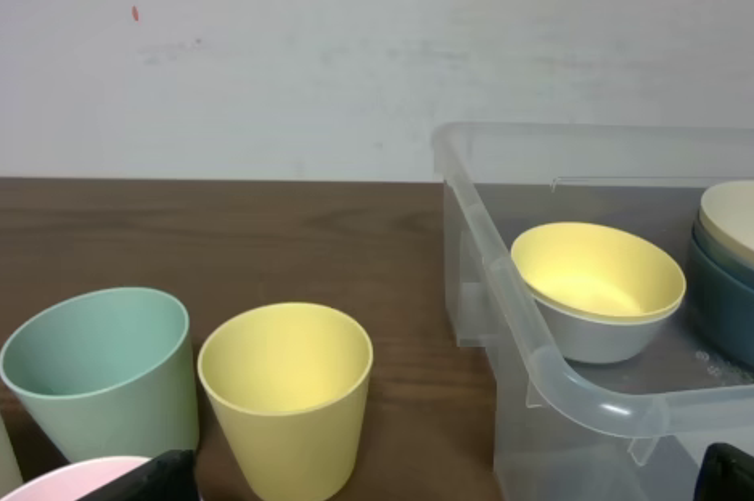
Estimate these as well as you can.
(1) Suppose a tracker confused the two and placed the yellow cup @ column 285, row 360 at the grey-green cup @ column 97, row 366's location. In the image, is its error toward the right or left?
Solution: Left
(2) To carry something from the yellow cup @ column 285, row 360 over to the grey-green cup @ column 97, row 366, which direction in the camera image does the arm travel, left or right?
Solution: Left
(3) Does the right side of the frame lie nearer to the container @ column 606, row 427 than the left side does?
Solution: Yes
